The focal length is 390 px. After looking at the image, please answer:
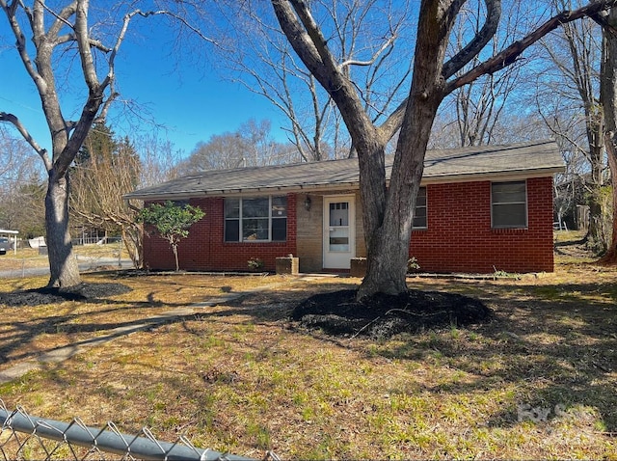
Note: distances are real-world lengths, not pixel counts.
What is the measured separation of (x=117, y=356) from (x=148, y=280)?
297 inches

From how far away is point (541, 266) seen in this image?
10023 mm

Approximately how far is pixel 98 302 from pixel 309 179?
23.0ft

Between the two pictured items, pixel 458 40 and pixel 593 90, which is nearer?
pixel 593 90

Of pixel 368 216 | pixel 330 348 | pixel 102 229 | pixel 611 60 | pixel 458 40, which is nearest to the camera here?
pixel 330 348

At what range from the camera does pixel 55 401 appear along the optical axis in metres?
3.34

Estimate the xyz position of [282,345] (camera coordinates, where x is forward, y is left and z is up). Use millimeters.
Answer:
(4488, 291, -1311)

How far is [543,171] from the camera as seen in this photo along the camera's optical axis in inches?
372

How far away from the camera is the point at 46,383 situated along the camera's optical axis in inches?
148

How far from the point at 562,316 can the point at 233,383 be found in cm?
448

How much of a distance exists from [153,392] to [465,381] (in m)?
2.67

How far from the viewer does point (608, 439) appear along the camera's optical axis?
2.49 m

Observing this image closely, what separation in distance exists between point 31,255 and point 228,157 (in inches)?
735

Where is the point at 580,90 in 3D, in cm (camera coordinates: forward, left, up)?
(1750, -1208, 622)

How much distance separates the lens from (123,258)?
24609 millimetres

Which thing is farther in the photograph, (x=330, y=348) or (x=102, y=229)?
(x=102, y=229)

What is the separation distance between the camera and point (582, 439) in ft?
8.21

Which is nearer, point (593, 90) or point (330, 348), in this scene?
point (330, 348)

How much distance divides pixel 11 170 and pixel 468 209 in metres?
28.2

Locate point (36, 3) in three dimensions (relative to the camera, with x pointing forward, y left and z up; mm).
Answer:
(8406, 5803, 4837)

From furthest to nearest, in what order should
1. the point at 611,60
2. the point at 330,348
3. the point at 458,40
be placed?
the point at 458,40 > the point at 611,60 > the point at 330,348

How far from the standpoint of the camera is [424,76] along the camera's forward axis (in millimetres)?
5172

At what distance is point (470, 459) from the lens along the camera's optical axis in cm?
233
